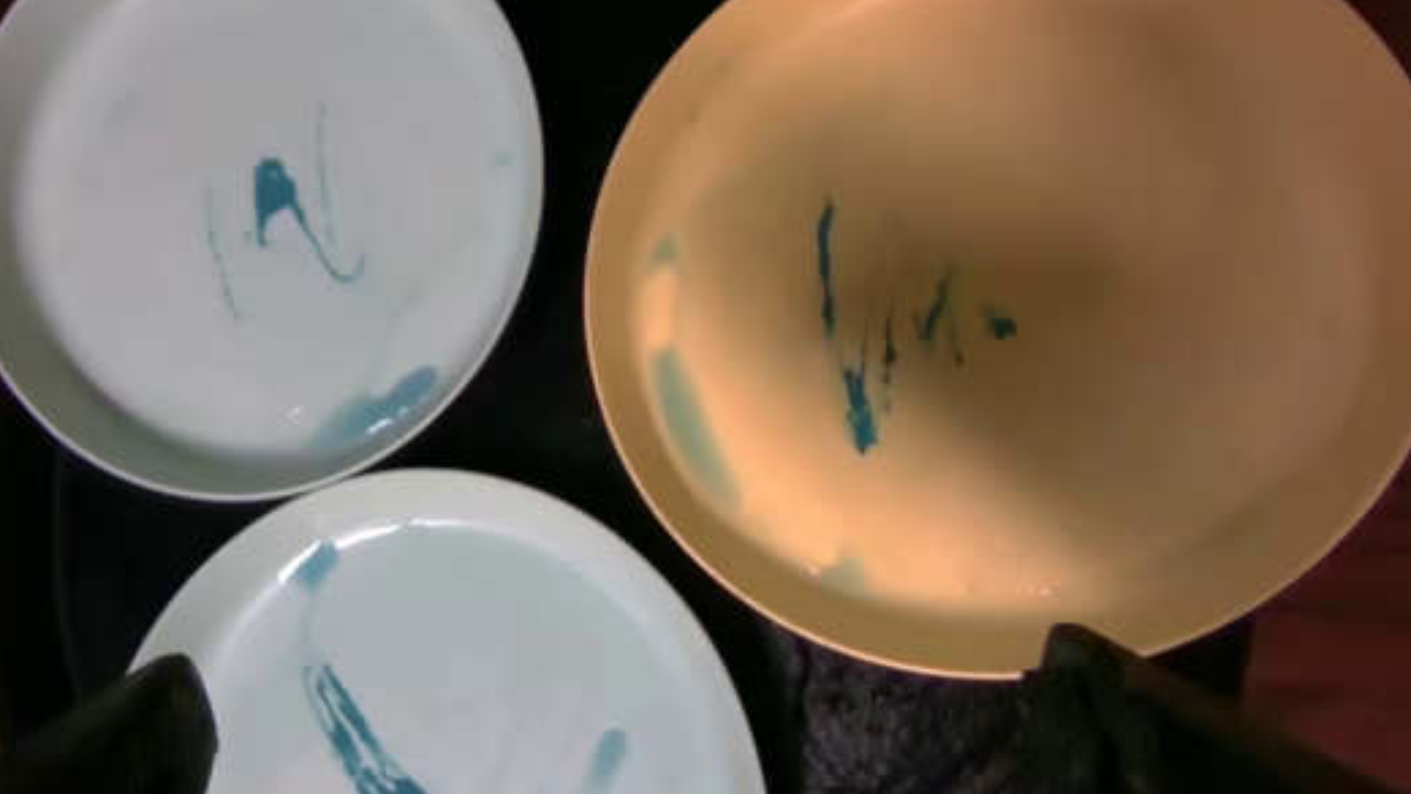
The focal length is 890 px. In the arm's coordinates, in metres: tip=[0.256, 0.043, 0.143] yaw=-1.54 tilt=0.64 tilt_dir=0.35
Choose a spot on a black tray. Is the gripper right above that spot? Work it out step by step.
Black tray: at (561, 422)
Going straight down, the gripper lands at: (725, 616)
Offset right in the picture ≈ -0.046 m
Offset up in the picture ≈ 0.054 m
Picture right, in the arm's axes = (cos(yaw), sin(yaw)) = (cos(-1.54), sin(-1.54)) = (0.031, -1.000)
Picture up, in the arm's axes = (-sin(yaw), cos(yaw)) = (1.000, 0.031)
Move = offset right · picture right + offset up · picture up = -0.046 · (0.031, -1.000) + 0.054 · (1.000, 0.031) = (0.053, 0.048) m
Target = tip + move = (0.256, 0.043) + (0.053, 0.048) = (0.309, 0.091) m
Length of the move = √(0.053² + 0.048²) = 0.072 m
Lined up (within 0.02 m)? 0.072 ≥ 0.02, so no
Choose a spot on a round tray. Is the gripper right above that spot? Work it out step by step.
Round tray: at (44, 583)
Going straight down, the gripper lands at: (725, 616)
Offset right in the picture ≈ -0.218 m
Offset up in the picture ≈ 0.005 m
Picture right, in the arm's axes = (cos(yaw), sin(yaw)) = (cos(-1.54), sin(-1.54)) = (0.031, -1.000)
Picture up, in the arm's axes = (-sin(yaw), cos(yaw)) = (1.000, 0.031)
Move = offset right · picture right + offset up · picture up = -0.218 · (0.031, -1.000) + 0.005 · (1.000, 0.031) = (-0.002, 0.218) m
Target = tip + move = (0.256, 0.043) + (-0.002, 0.218) = (0.254, 0.261) m
Length of the move = √((-0.002)² + 0.218²) = 0.218 m
Lined up (within 0.02 m)? 0.218 ≥ 0.02, so no
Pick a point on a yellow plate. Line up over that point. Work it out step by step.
Yellow plate: at (1012, 286)
Going straight down, the gripper lands at: (725, 616)
Offset right in the picture ≈ 0.074 m
Offset up in the picture ≈ 0.083 m
Picture right, in the arm's axes = (cos(yaw), sin(yaw)) = (cos(-1.54), sin(-1.54)) = (0.031, -1.000)
Picture up, in the arm's axes = (-sin(yaw), cos(yaw)) = (1.000, 0.031)
Move = offset right · picture right + offset up · picture up = 0.074 · (0.031, -1.000) + 0.083 · (1.000, 0.031) = (0.085, -0.071) m
Target = tip + move = (0.256, 0.043) + (0.085, -0.071) = (0.341, -0.028) m
Length of the move = √(0.085² + (-0.071)²) = 0.111 m
Lined up already (within 0.02 m)? 0.111 ≥ 0.02, so no
